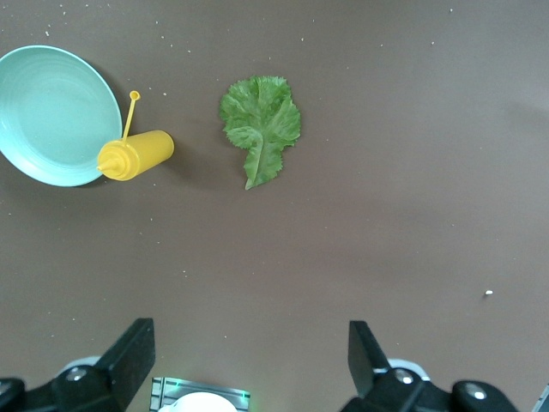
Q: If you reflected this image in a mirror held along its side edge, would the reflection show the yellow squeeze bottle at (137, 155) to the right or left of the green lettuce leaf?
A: right
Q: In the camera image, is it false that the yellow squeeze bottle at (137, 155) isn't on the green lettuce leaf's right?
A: no
